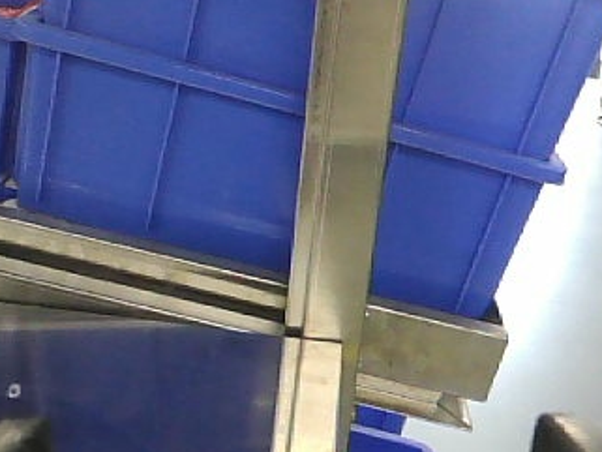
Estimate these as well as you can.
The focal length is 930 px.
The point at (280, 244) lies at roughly 837 millimetres from the camera.
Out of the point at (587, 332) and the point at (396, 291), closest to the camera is the point at (396, 291).
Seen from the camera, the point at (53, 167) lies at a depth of 822 millimetres.
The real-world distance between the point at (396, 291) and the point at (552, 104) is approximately 213 millimetres.
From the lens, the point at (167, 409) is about 651 millimetres away.
